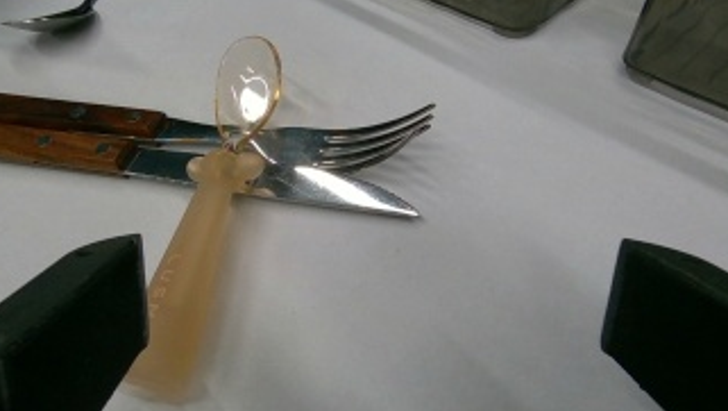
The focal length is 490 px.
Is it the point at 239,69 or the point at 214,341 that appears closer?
the point at 214,341

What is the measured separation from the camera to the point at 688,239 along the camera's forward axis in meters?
0.148

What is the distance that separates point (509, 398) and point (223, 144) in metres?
0.122

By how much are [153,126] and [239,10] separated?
0.320 feet

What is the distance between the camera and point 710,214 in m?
0.153

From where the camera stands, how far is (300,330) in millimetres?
136

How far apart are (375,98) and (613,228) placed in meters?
0.095

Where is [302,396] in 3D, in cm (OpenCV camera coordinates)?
(-1.6, 4.9, 12.5)

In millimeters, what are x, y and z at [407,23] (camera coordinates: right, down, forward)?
(19, -82, 227)

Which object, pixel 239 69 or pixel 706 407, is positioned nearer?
pixel 706 407

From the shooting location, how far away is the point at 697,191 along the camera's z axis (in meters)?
0.158

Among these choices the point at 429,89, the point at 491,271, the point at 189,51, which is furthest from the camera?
the point at 189,51

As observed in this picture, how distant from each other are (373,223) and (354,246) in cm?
1.0

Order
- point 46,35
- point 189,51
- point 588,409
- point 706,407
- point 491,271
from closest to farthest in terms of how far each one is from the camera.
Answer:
point 706,407, point 588,409, point 491,271, point 189,51, point 46,35

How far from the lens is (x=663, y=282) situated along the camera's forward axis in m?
0.080

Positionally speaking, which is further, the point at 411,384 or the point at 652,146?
the point at 652,146

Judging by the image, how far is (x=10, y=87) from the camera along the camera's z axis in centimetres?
22.2

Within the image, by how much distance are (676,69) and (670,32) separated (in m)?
0.013

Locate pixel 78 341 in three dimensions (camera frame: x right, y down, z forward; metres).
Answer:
(-0.039, 0.018, 0.063)

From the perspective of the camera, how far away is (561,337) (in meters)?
0.131

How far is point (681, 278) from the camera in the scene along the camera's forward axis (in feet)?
0.252

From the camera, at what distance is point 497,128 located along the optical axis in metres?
0.181

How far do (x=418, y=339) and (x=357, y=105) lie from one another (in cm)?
9.8
